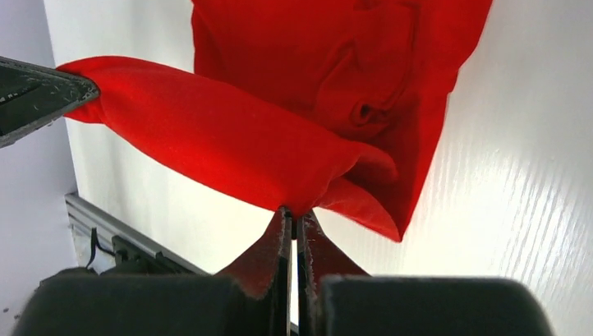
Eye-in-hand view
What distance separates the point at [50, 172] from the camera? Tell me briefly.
The point at [50, 172] appears at a camera distance of 0.725 meters.
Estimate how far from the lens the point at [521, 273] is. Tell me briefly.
The point at [521, 273] lies at roughly 0.245 meters from the camera.
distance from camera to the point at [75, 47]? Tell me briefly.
The camera is separated from the point at [75, 47] by 0.551 meters.
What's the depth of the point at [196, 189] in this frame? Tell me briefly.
The depth of the point at [196, 189] is 0.457 meters.
